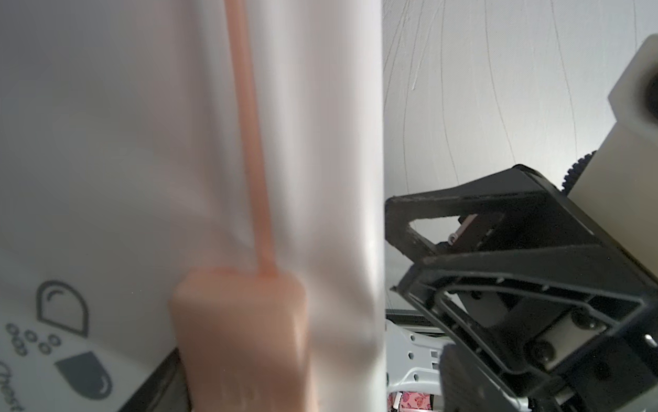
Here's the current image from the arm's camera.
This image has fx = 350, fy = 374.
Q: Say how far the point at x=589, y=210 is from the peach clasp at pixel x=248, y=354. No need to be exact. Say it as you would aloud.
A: seventeen centimetres
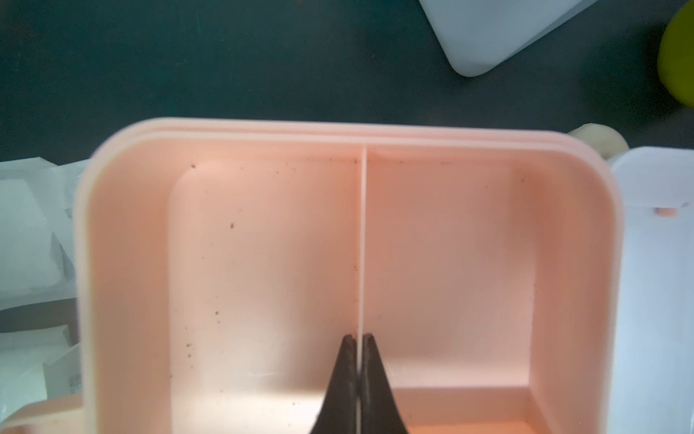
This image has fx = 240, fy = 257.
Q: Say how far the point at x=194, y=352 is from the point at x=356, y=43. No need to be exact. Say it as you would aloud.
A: twenty-two centimetres
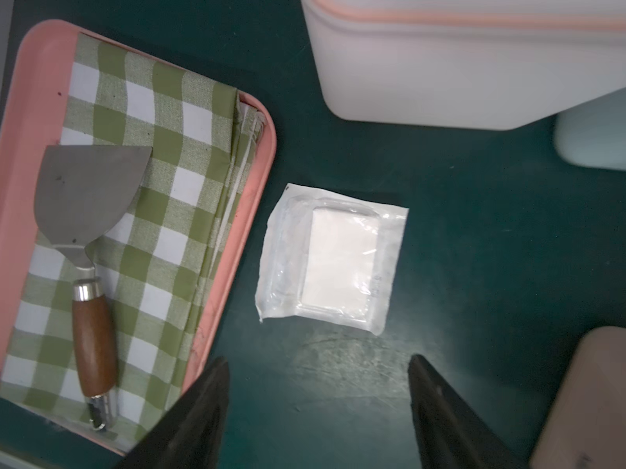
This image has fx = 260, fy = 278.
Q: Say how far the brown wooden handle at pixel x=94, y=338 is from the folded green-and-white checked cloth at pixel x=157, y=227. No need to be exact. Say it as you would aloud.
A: nine centimetres
